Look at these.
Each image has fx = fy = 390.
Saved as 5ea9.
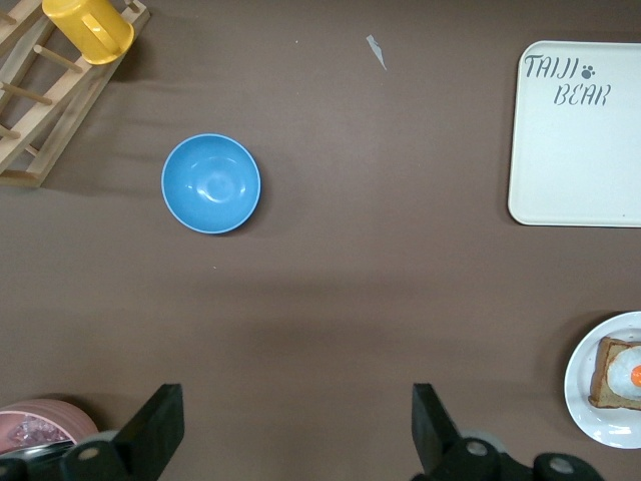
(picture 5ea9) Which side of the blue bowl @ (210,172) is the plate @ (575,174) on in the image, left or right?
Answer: right
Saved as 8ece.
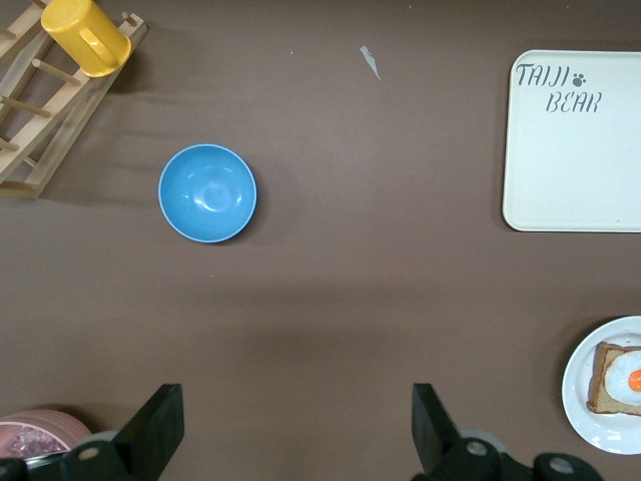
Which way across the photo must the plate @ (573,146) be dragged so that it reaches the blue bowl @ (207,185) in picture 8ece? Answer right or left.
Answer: left
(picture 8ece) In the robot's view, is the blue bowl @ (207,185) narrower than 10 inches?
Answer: yep
